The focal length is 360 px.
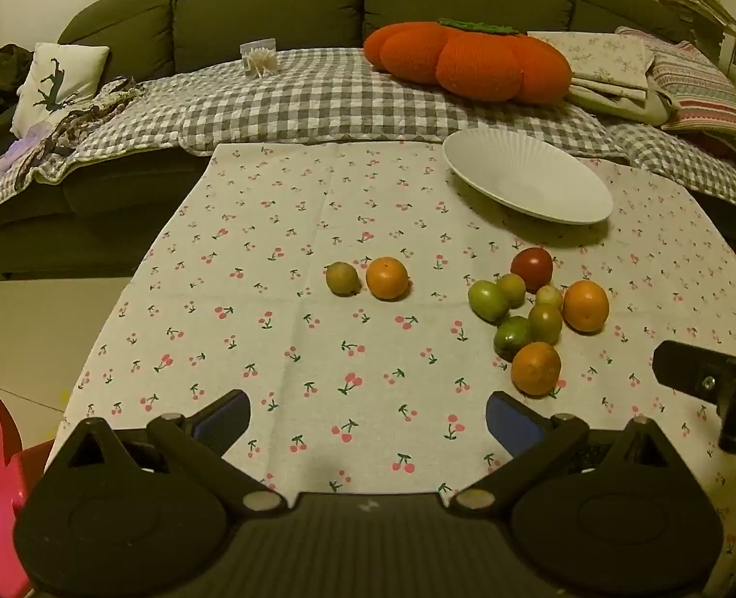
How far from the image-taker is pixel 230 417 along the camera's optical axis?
0.12 m

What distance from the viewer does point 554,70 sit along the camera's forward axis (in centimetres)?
43.5

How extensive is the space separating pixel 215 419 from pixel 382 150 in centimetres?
45.2

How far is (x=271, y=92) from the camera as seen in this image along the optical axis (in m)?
0.50

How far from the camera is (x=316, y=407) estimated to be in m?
0.24

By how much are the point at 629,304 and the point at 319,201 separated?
34.9cm

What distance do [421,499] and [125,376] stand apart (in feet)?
0.94

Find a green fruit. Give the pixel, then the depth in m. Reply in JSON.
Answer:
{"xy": [342, 279], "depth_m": 0.297}

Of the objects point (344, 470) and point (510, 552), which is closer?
point (510, 552)

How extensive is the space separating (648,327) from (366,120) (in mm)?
445

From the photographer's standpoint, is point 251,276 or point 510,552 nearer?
point 510,552

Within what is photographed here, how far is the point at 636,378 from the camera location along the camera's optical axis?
23.6cm

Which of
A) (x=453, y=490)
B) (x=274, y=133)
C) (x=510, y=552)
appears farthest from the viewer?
(x=274, y=133)

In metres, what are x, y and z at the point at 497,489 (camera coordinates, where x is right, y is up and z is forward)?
(0.026, -0.038, 0.062)

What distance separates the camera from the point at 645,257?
336mm

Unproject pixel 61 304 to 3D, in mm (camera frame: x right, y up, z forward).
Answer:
(-842, -8, 732)

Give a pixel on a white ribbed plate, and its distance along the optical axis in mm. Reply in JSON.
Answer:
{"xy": [558, 152], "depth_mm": 427}

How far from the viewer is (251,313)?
293mm

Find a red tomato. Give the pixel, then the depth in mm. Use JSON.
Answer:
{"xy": [532, 267], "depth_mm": 289}

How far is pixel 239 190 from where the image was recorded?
424 mm
